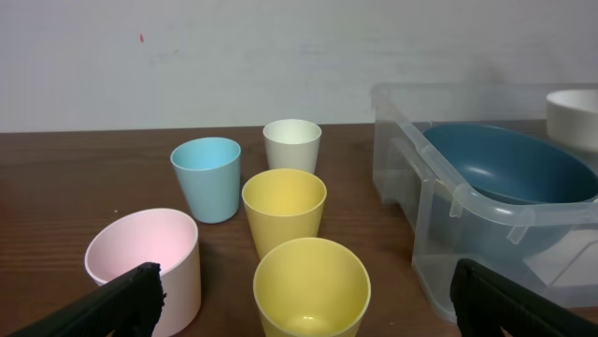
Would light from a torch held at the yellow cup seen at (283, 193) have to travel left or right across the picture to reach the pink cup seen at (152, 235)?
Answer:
Left.
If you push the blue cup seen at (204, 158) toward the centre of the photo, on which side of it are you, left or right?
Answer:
Left.
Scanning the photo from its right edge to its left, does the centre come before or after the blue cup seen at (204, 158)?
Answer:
Before.
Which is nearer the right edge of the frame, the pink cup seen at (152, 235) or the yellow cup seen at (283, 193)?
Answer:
The yellow cup.
